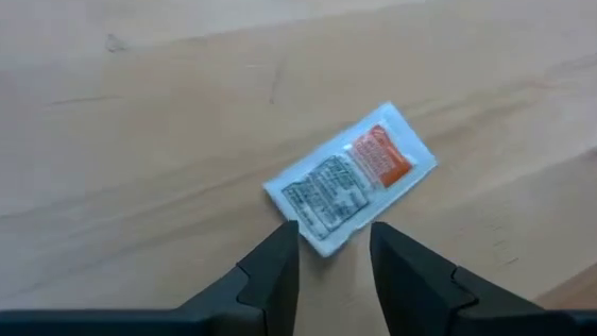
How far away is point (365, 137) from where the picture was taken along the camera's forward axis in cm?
12.9

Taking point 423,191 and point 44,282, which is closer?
point 44,282

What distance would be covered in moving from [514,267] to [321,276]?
0.252 feet

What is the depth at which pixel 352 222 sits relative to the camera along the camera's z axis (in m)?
0.118

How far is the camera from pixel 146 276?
0.331ft

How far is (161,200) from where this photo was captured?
10.8cm

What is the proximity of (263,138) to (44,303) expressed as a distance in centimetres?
7.9

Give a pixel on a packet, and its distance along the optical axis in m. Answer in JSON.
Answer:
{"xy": [351, 177], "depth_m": 0.123}

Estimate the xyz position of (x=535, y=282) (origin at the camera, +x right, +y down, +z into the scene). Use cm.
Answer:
(9.2, 4.4, 12.7)

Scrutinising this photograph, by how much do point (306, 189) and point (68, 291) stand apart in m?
0.076

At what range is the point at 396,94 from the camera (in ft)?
0.451

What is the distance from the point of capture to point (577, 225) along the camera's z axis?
139mm

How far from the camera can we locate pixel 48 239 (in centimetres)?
9.8

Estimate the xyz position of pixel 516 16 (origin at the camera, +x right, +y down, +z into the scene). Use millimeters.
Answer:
(106, -74, 165)

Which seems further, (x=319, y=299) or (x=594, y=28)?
(x=594, y=28)

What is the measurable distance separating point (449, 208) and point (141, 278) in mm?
108

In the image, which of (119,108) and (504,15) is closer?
(119,108)

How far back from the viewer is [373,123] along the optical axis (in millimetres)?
131
